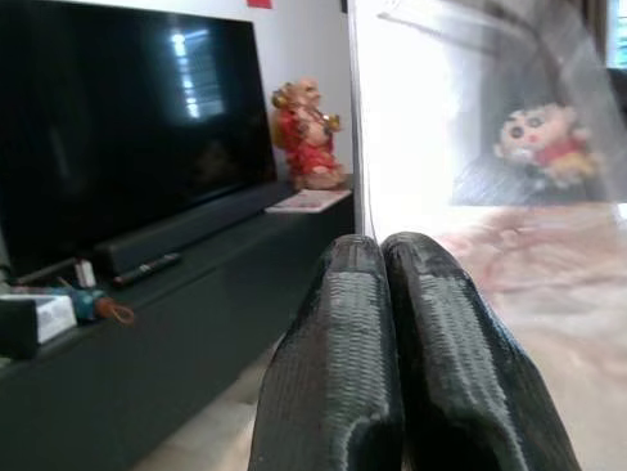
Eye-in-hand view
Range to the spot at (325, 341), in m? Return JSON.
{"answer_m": 0.061}
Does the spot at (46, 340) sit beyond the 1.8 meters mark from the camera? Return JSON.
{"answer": false}
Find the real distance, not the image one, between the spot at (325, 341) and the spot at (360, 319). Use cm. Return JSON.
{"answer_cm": 0.6}
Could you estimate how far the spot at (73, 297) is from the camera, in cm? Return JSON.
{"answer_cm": 96.3}
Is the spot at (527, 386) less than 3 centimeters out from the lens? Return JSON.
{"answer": false}
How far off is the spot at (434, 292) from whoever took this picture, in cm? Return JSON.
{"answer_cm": 6.9}
